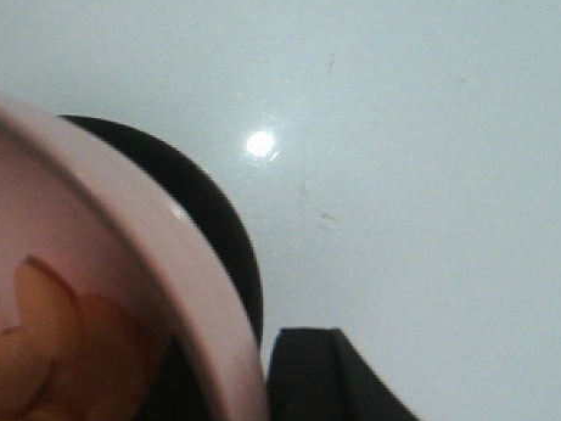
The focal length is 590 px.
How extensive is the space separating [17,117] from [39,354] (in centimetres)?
6.6

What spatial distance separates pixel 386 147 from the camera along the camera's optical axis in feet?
1.246

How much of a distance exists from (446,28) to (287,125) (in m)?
0.139

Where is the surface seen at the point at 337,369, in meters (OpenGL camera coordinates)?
(0.010, -0.028, -0.105)

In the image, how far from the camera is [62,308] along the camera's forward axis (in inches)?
5.90

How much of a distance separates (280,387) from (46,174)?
0.235 feet

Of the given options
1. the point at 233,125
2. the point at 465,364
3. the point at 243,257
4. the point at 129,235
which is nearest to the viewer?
the point at 129,235

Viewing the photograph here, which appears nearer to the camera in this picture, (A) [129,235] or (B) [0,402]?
(A) [129,235]

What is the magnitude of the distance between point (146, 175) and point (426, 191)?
0.190 meters

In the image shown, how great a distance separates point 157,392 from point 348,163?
0.289m

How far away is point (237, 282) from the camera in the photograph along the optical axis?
254 mm

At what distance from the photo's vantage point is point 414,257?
1.163 feet

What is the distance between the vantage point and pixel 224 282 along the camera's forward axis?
0.460 feet

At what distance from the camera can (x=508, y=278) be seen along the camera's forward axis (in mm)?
358

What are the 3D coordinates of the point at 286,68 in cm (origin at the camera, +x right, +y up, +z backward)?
(0.4, 9.2, -39.1)

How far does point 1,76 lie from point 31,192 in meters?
0.260

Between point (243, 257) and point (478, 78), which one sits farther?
point (478, 78)

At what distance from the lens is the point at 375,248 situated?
353 mm

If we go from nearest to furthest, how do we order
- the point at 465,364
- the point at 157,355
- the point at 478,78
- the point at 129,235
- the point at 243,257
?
the point at 129,235 → the point at 157,355 → the point at 243,257 → the point at 465,364 → the point at 478,78

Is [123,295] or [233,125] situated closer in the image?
[123,295]

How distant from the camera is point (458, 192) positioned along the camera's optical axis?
37.5cm

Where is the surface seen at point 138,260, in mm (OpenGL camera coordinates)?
(-29, -10, -121)

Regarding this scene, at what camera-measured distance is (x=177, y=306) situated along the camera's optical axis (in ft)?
0.374
